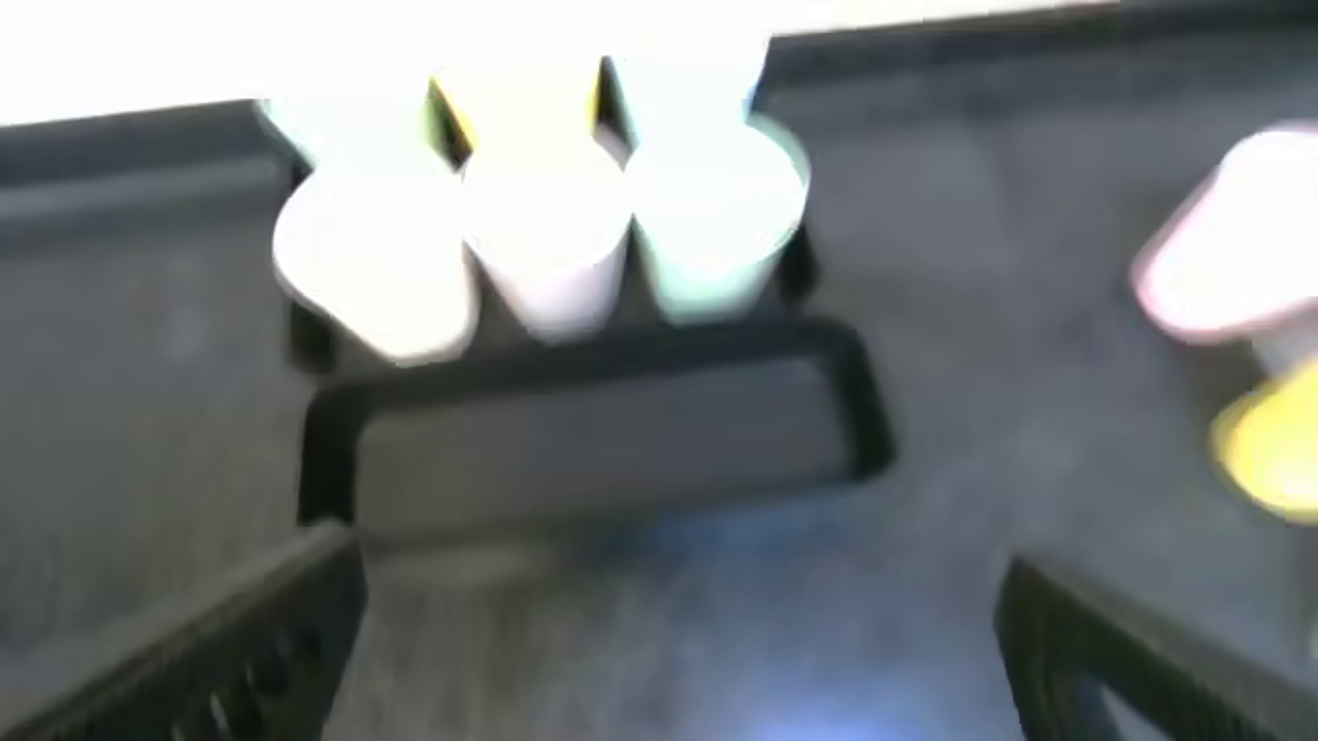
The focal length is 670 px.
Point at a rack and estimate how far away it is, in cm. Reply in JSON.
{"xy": [598, 420], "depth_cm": 34.6}
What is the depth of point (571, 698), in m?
0.294
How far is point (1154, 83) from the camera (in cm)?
46.0
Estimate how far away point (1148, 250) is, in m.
0.399
